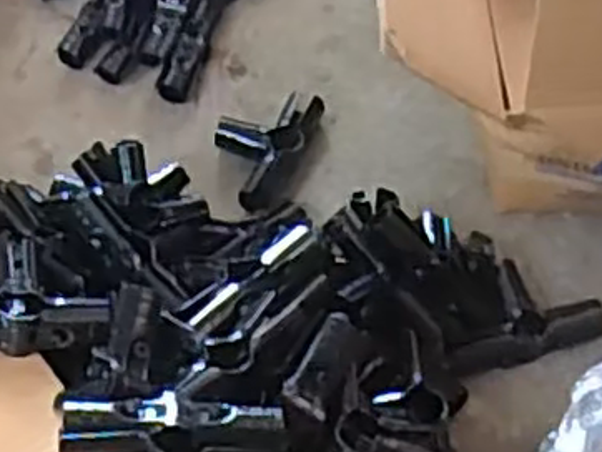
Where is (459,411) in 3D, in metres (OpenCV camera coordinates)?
(0.123, 0.144, 0.839)

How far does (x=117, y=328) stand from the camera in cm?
68.0

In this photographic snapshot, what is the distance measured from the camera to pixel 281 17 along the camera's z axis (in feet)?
3.718

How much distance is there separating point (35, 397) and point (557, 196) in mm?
488

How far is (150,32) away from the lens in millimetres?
1059

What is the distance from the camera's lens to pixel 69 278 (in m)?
0.802

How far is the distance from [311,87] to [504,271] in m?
0.293

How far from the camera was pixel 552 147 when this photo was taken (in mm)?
897

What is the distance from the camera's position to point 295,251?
79.3cm

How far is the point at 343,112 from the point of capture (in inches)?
41.37

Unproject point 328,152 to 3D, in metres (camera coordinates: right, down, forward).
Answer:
(0.026, -0.072, 1.016)

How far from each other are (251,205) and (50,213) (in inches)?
6.96

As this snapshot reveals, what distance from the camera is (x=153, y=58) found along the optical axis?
1.041 metres

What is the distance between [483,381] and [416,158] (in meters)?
0.237

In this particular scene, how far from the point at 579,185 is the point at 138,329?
0.432 meters

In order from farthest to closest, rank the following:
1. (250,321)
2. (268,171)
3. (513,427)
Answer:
(268,171) > (513,427) > (250,321)

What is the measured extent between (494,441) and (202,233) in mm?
284

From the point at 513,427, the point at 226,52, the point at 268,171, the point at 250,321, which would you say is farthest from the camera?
the point at 226,52

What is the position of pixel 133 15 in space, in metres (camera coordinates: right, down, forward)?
(-0.172, -0.217, 1.069)

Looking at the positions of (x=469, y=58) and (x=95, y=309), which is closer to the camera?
(x=95, y=309)

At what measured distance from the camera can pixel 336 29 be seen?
1127 millimetres

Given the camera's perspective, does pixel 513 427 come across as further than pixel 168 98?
No
